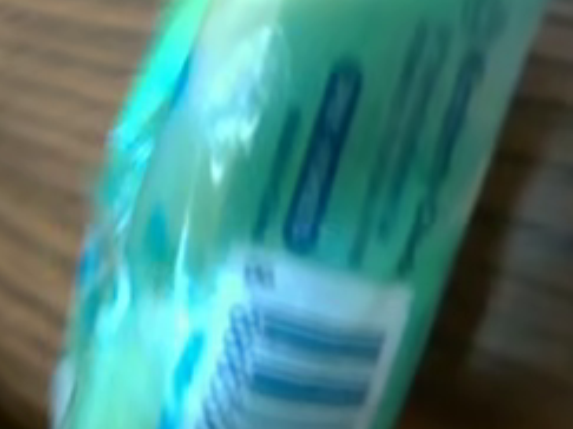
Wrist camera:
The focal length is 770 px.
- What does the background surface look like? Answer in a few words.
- brown, streaked like wood grain
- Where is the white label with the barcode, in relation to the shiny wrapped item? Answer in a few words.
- on the item's surface
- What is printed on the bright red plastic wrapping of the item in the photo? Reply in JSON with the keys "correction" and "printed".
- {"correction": "The wrapping is green or teal, not red", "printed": "blurry dark text and a barcode"}
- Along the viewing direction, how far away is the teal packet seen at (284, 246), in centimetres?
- About 6.7 cm
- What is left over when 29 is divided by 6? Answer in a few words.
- a remainder of 5
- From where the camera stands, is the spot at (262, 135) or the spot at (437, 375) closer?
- The spot at (262, 135)
